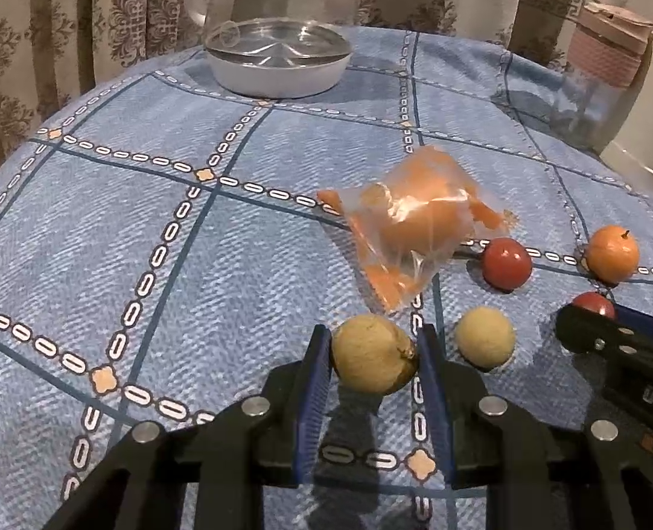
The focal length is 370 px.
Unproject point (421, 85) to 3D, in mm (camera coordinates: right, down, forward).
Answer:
(102, -199, 367)

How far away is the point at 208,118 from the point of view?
0.852 feet

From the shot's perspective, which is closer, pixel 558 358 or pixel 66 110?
pixel 558 358

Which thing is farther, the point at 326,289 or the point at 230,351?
the point at 326,289

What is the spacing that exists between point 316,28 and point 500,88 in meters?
0.242

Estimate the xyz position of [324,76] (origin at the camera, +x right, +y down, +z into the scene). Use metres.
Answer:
(-0.006, -0.177, 0.318)

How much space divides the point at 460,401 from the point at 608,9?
41.4cm

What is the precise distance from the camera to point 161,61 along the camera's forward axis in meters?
0.339

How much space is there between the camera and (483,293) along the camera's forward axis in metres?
0.185

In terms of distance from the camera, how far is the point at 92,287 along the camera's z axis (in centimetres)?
15.0

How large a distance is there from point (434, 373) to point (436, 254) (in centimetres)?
9.2

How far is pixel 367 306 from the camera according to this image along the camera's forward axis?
0.558ft

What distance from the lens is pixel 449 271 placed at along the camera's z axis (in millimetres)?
193

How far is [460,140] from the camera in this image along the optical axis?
0.295 meters

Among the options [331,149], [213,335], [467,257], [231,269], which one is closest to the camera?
[213,335]

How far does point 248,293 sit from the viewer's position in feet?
0.547

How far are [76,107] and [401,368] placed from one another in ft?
0.961

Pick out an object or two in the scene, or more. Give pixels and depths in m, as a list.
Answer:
- red tomato (506,263): 0.178 m
- mandarin (611,253): 0.185 m
- yellowish lemon (372,354): 0.111 m
- blue checked worktop (75,228): 0.166 m
